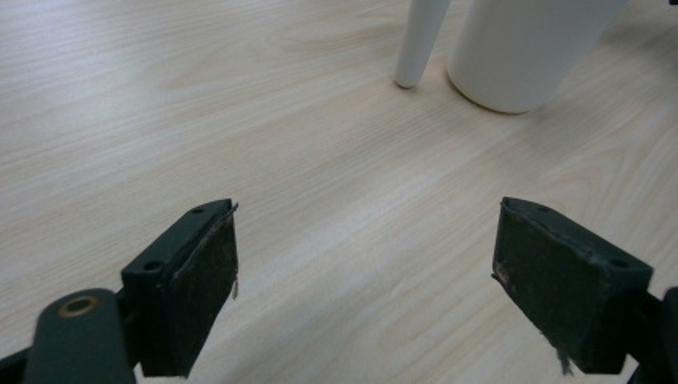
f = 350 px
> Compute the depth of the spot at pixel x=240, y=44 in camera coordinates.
235mm.
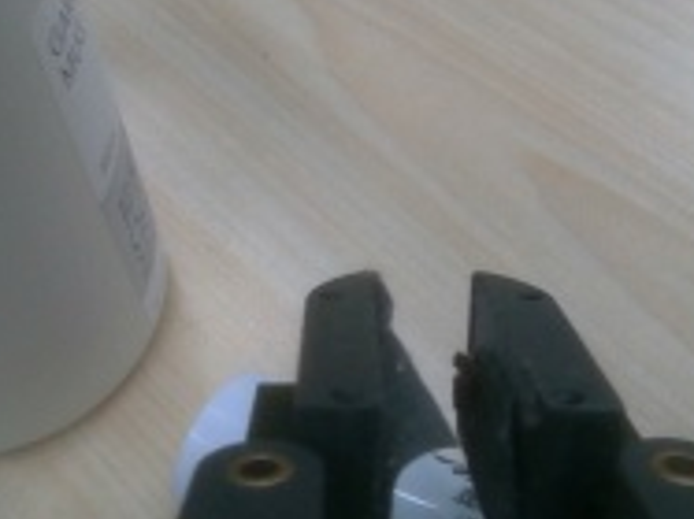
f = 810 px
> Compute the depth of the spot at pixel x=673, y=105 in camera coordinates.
197mm.
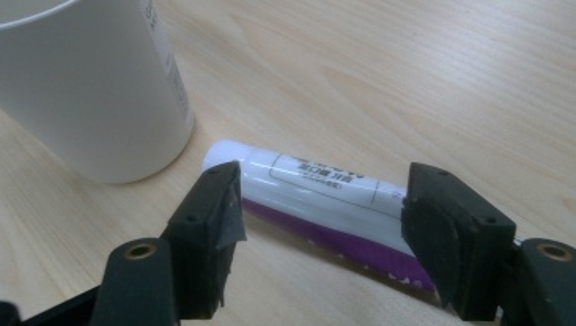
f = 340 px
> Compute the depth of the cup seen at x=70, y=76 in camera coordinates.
115mm.
